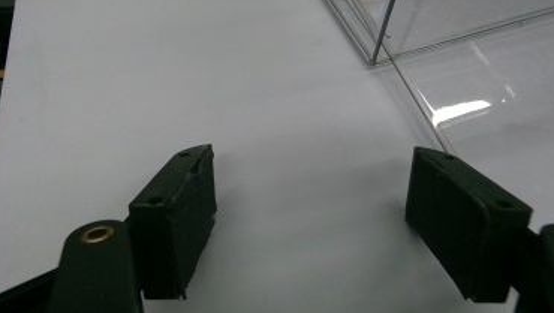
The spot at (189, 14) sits 15.8 centimetres from the camera.
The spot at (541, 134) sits 12.2 centimetres from the camera.
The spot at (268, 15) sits 15.7 centimetres from the camera.
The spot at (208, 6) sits 16.1 centimetres from the camera.
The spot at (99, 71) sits 14.1 centimetres from the camera.
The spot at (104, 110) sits 13.1 centimetres from the camera.
